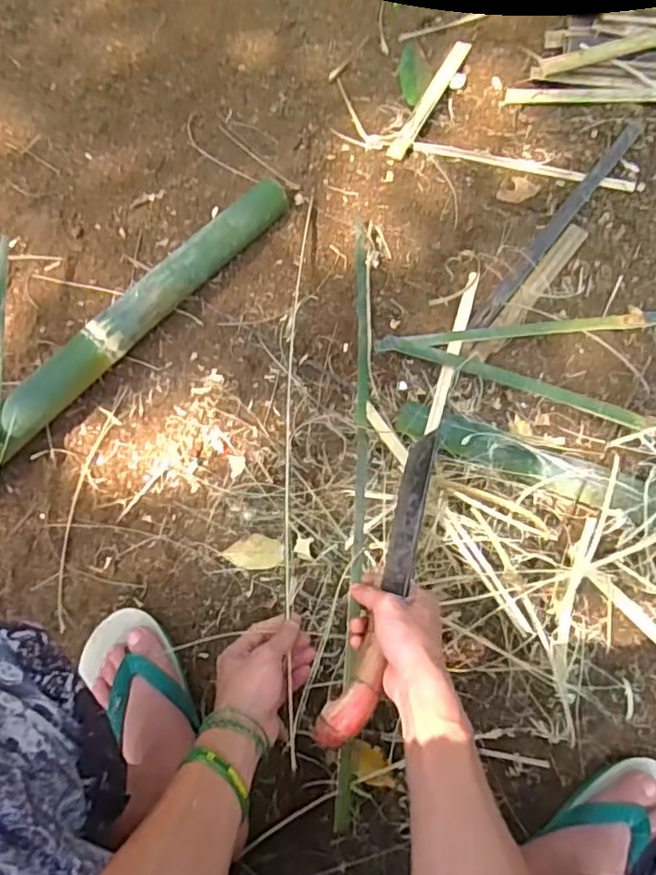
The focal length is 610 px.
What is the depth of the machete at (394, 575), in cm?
61.5
